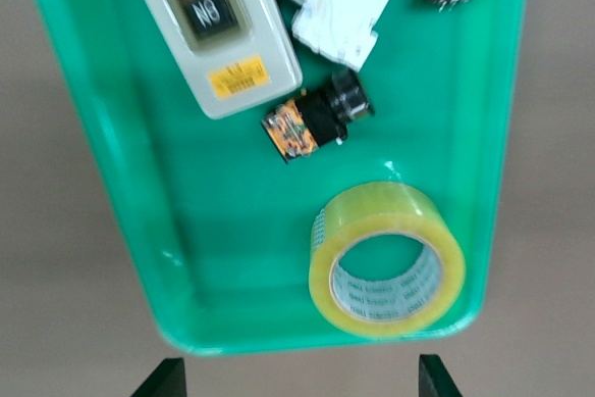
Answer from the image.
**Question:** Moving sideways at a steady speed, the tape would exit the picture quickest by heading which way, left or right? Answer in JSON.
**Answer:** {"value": "right"}

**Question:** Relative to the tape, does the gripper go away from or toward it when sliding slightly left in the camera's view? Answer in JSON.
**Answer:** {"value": "away from"}

